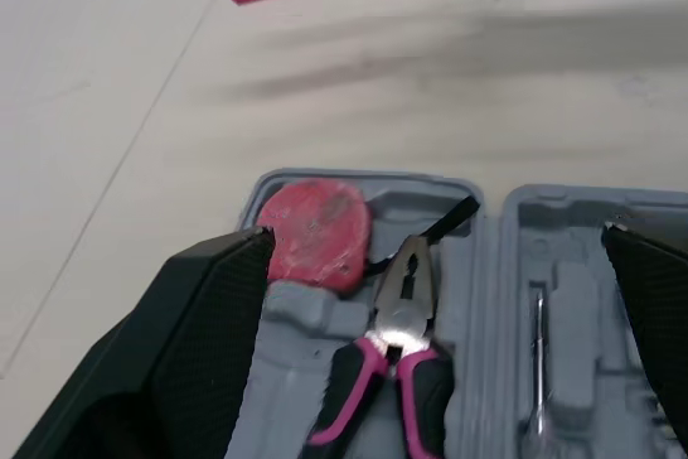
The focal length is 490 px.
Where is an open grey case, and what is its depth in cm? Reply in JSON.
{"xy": [567, 274], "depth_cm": 21.2}
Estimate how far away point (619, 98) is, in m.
0.303
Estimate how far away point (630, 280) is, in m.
0.092
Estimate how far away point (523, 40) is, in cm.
34.6
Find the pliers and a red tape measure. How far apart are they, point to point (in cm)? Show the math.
Pliers: at (400, 329), depth ≈ 20.3 cm
Red tape measure: at (315, 237), depth ≈ 23.2 cm
Gap in the image plane ≈ 5.3 cm
Depth gap = 23.2 − 20.3 = 2.9 cm
Straight-line distance = √(gap in the image plane² + depth gap²) = √(5.3² + 2.9²) = 6.0 cm
